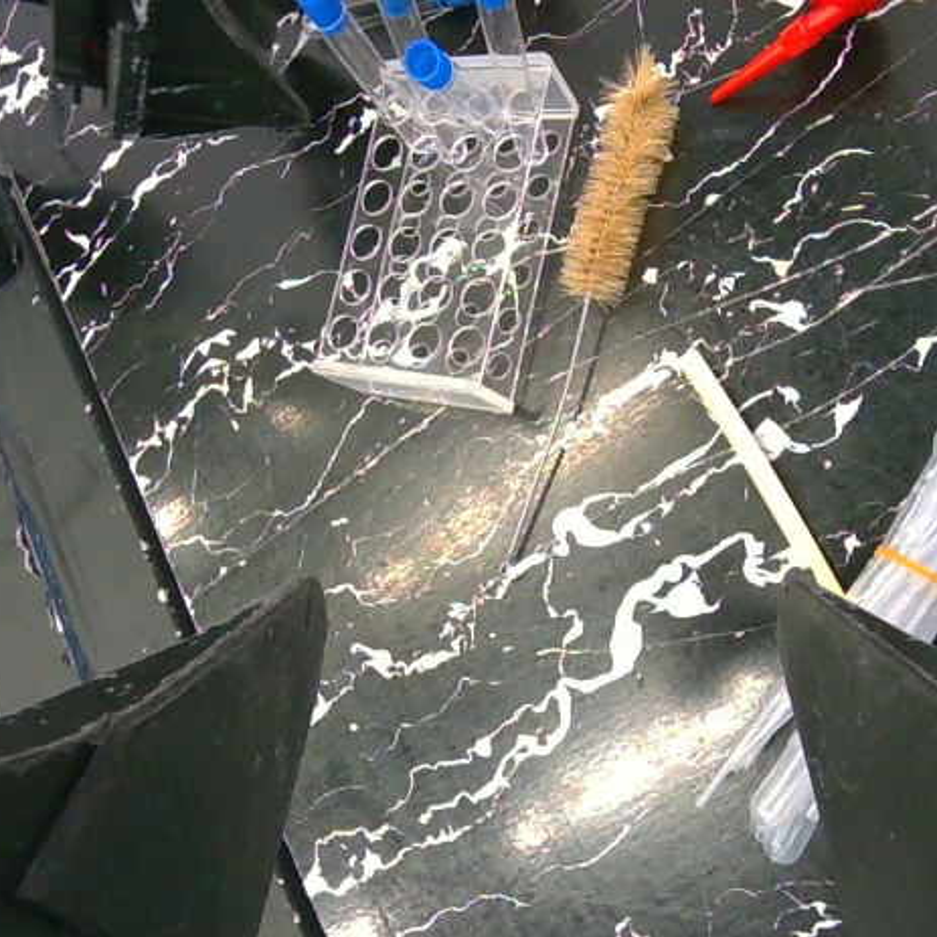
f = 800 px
To line the gripper up with the brush at (638, 130), it needs to move 1.3 inches right.
